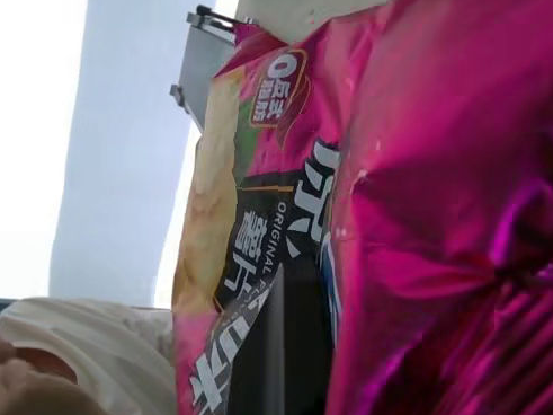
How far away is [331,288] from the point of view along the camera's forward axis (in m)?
0.068

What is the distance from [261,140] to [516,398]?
8.3 centimetres

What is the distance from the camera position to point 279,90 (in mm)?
114

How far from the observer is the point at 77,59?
861mm

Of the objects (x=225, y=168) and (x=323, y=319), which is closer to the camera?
(x=323, y=319)

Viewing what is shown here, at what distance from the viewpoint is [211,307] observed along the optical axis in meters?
0.124

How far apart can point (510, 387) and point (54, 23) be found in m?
0.968

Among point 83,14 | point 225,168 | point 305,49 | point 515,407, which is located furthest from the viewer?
point 83,14

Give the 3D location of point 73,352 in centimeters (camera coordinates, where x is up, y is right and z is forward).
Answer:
(-17.4, -24.4, 52.4)

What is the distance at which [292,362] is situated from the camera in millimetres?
63

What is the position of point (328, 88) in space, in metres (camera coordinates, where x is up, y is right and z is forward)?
(0.026, 0.011, 0.097)

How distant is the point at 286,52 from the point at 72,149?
91.1cm

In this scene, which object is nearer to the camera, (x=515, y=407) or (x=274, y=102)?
(x=515, y=407)

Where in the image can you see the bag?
(448, 244)

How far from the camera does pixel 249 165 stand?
11.9cm

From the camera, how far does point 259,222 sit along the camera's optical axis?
11.2 cm

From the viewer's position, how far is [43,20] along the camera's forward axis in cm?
82.5

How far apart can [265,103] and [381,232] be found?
68mm
